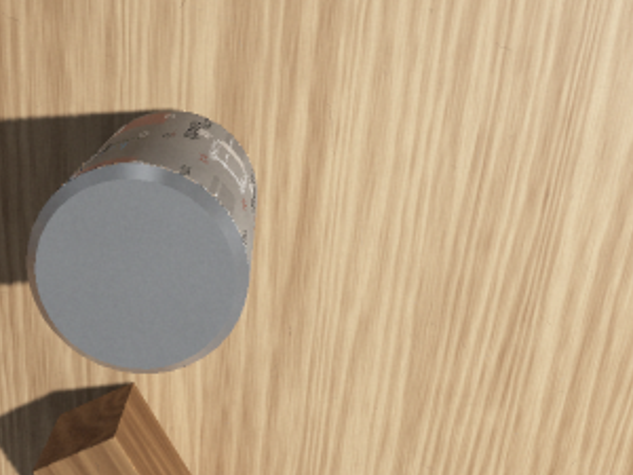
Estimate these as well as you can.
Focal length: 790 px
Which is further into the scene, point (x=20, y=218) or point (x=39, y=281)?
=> point (x=20, y=218)
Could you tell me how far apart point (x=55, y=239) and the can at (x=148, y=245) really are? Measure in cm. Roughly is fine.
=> roughly 3 cm
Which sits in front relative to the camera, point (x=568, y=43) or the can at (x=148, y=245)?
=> That's the can at (x=148, y=245).
